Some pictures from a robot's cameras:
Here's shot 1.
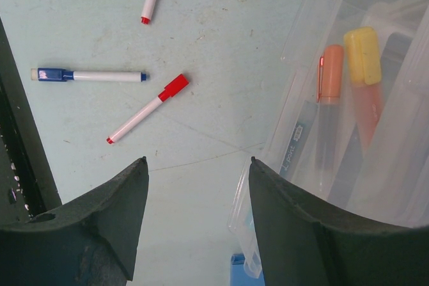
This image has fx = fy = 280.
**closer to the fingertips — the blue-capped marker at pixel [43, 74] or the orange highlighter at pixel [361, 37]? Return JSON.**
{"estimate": "orange highlighter"}

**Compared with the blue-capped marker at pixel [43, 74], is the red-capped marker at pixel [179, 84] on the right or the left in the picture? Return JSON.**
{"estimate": "right"}

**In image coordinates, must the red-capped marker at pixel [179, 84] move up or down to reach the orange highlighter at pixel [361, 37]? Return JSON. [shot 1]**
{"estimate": "up"}

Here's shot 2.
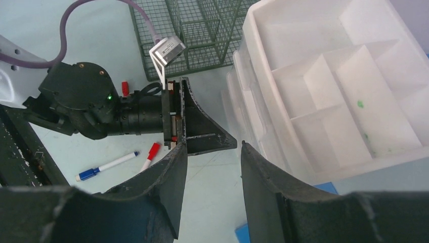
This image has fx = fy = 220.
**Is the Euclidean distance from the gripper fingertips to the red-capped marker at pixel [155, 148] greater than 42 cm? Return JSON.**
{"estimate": false}

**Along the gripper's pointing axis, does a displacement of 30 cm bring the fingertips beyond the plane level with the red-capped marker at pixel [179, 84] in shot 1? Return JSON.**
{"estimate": true}

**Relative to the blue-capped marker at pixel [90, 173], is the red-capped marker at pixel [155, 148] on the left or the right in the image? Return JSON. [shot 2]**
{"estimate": "right"}

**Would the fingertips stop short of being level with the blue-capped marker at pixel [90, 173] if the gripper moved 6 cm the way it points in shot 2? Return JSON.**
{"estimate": true}

